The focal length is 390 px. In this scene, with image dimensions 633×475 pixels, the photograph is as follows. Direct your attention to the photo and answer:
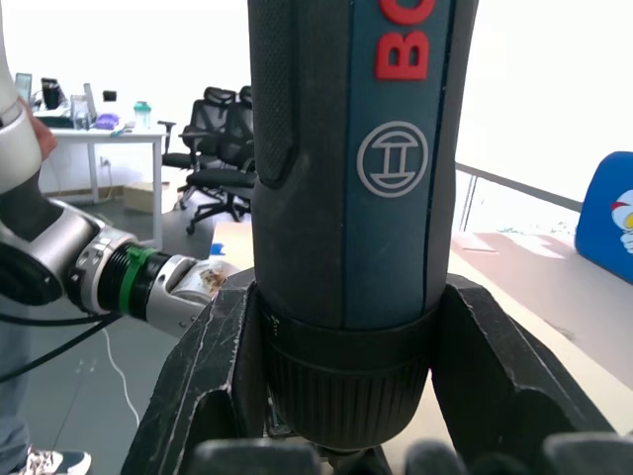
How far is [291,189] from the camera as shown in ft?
0.210

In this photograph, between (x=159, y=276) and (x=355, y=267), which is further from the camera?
(x=159, y=276)

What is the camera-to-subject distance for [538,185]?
1.164 meters

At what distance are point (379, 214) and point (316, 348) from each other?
2.8 centimetres

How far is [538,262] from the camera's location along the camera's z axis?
636 mm

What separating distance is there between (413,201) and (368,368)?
0.106 ft

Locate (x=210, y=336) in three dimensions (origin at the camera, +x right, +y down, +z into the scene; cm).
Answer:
(-1.8, 1.7, 6.6)

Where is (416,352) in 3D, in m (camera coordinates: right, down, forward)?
(0.020, 0.023, 0.076)

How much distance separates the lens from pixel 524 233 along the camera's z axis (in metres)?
0.799

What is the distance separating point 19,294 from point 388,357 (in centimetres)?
29.6

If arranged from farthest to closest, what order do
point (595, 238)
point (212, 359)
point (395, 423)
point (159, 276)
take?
point (595, 238) > point (159, 276) > point (395, 423) > point (212, 359)

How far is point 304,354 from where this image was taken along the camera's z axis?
0.073 m

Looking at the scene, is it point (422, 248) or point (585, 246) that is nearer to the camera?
point (422, 248)

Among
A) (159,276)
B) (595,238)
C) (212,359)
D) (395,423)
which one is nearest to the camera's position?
(212,359)

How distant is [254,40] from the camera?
6.3cm

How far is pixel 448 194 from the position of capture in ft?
0.219

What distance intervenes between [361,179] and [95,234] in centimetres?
28.8

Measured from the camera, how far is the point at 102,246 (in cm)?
28.1

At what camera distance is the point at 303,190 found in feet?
0.207

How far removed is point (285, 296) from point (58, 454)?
1219 millimetres

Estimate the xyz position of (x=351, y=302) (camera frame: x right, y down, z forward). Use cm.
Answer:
(0.6, 1.2, 6.7)

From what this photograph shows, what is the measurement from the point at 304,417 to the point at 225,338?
0.030m

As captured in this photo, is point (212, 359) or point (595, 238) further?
point (595, 238)
